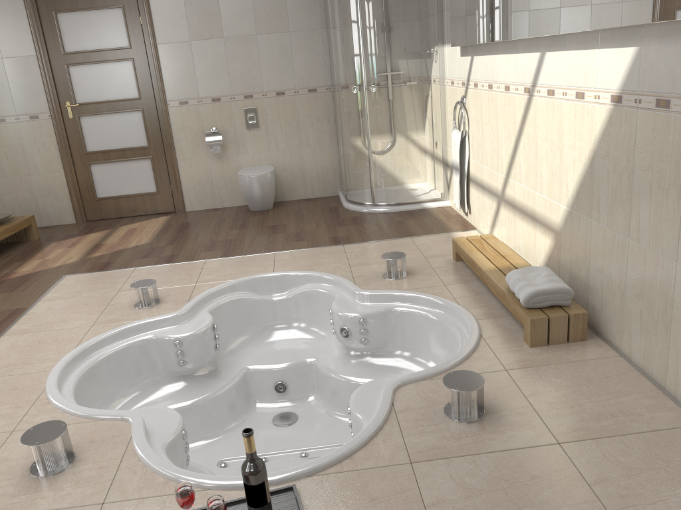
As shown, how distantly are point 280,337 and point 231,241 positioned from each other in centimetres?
119

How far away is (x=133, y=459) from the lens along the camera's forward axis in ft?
6.85

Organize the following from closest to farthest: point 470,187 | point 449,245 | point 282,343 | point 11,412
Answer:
point 11,412 < point 282,343 < point 449,245 < point 470,187

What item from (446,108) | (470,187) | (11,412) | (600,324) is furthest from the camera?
(446,108)

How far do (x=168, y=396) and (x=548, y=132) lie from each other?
245cm

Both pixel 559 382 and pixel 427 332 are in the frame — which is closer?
pixel 559 382

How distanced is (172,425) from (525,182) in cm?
227

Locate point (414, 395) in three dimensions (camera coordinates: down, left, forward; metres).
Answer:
(0.55, -0.29, 2.32)

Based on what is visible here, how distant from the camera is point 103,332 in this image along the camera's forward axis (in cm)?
319

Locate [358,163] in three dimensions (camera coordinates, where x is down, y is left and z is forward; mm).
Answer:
(-800, -159, 5120)

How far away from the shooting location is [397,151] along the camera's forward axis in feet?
16.3

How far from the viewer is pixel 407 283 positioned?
3.47 meters

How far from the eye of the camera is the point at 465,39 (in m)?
3.90

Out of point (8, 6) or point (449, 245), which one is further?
point (8, 6)

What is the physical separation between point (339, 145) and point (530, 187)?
2569mm

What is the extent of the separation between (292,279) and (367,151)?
171 cm

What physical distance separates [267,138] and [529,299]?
369cm

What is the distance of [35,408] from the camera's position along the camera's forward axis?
8.17ft

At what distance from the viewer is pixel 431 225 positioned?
4591 millimetres

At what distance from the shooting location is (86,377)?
2907mm

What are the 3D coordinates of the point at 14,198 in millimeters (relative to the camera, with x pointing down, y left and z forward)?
(-540, 3135, 5668)

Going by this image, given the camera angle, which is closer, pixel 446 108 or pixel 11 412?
pixel 11 412

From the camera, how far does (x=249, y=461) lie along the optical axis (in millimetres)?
1663
